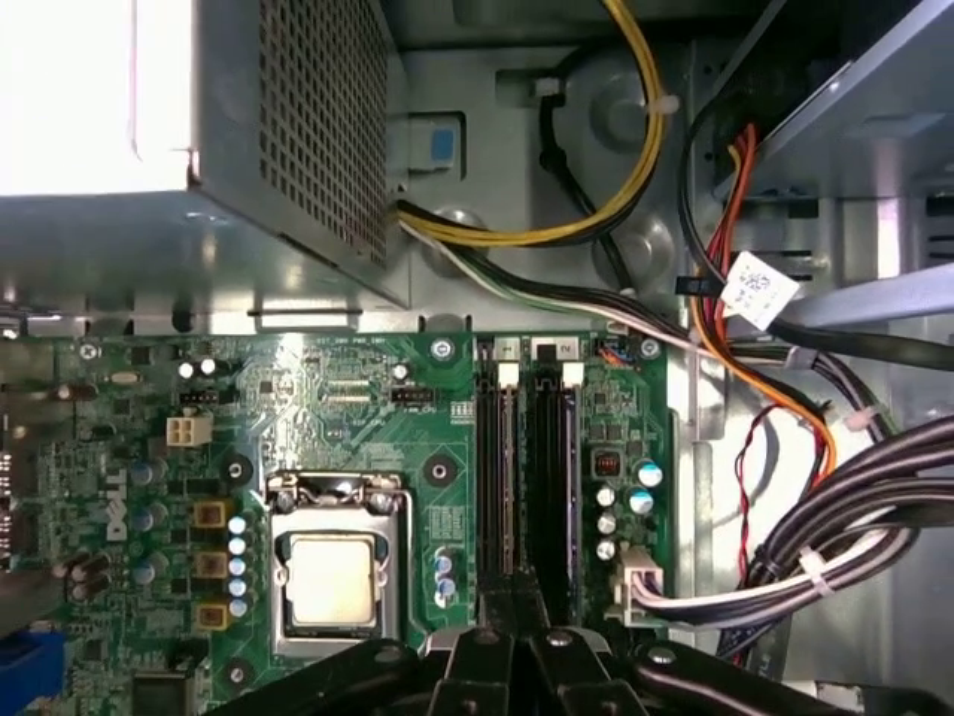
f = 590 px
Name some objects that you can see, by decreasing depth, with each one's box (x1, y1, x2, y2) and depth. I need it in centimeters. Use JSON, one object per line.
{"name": "blue plastic part", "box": [431, 128, 456, 164], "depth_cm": 22.1}
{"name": "black cable bundle", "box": [538, 42, 636, 291], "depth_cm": 21.6}
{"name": "green motherboard", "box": [0, 333, 672, 716], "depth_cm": 20.7}
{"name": "silver CPU", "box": [270, 506, 402, 659], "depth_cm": 20.6}
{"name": "black cable bundle", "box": [452, 246, 689, 339], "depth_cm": 20.5}
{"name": "white power connector", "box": [165, 416, 213, 448], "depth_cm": 20.5}
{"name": "white power connector", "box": [614, 546, 665, 626], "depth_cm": 18.7}
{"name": "red cable", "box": [704, 124, 757, 319], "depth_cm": 17.4}
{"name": "black cable bundle", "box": [732, 343, 891, 443], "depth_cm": 16.7}
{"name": "black cable bundle", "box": [718, 418, 954, 658], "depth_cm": 13.9}

